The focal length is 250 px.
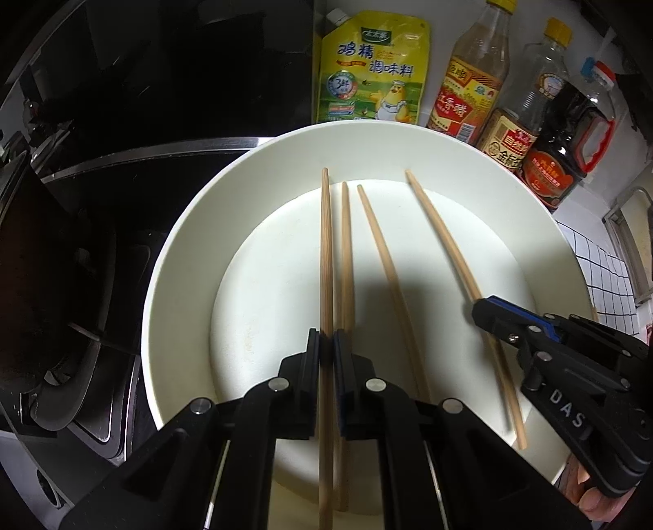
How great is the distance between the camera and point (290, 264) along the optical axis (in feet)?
0.55

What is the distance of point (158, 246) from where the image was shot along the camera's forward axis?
192 mm

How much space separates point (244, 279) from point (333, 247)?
0.07 meters

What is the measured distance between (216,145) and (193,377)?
0.27 metres

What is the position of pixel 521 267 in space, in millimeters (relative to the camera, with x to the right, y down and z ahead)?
(178, -6, 176)

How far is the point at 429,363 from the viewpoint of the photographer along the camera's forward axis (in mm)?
143

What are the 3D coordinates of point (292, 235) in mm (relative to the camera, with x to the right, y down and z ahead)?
(-24, -28, 178)

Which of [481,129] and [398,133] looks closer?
[398,133]

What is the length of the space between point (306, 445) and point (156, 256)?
195 mm

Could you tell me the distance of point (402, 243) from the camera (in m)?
0.18

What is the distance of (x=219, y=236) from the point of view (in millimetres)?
146

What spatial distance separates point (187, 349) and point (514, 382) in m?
0.22

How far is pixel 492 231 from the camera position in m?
0.19

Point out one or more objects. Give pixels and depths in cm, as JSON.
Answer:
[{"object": "white plate", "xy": [184, 245], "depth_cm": 11.8}]

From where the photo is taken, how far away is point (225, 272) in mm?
162

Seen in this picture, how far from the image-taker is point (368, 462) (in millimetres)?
114

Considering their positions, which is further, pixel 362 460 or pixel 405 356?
pixel 405 356

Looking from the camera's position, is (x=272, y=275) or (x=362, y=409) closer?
(x=362, y=409)
